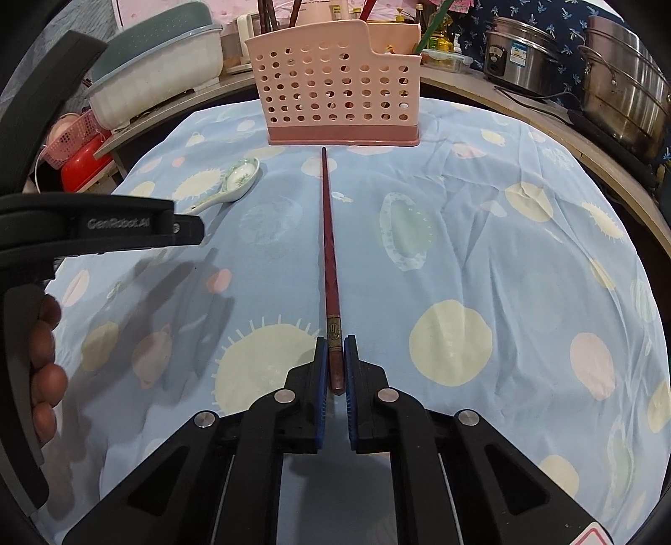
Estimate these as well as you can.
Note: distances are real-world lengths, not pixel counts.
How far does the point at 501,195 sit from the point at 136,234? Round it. That's roughly 10 inches.
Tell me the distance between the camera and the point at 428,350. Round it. 5 inches, roughly.
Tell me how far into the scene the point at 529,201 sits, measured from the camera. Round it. Close to 7 inches.
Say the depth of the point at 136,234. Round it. I'd estimate 3 inches.
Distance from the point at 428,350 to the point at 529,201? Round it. That's roughly 7 inches.
